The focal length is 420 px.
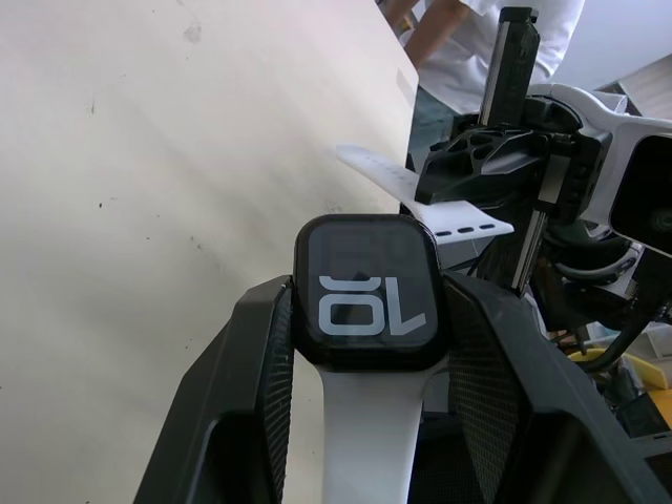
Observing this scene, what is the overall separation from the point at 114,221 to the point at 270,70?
0.16 meters

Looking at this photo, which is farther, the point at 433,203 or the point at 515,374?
the point at 433,203

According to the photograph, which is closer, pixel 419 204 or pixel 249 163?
pixel 419 204

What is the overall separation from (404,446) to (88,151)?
0.489 feet

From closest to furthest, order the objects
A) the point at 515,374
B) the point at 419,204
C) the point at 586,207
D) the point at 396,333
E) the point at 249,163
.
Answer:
the point at 515,374, the point at 396,333, the point at 419,204, the point at 586,207, the point at 249,163

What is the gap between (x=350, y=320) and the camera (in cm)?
8.7

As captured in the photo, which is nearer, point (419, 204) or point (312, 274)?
point (312, 274)

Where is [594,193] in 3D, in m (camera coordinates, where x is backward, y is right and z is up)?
(-0.168, 0.106, 0.023)

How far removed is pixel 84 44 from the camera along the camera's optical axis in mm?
168

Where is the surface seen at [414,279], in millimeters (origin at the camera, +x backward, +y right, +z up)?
(-93, 17, -6)

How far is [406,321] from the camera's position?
0.283ft

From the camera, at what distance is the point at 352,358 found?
83 millimetres

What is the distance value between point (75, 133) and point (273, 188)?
3.95 inches

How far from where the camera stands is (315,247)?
3.84 inches

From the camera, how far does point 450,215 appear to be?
0.12 meters

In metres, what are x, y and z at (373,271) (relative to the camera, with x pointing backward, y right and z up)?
(-0.094, 0.008, -0.005)

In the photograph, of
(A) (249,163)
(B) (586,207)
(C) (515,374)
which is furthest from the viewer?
(A) (249,163)

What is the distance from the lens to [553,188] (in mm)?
165

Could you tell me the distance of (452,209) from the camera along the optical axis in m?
0.13

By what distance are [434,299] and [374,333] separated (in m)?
0.02

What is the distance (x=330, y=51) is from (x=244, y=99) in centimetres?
14.7

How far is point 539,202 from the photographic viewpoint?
0.561ft

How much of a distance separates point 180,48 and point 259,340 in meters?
0.20
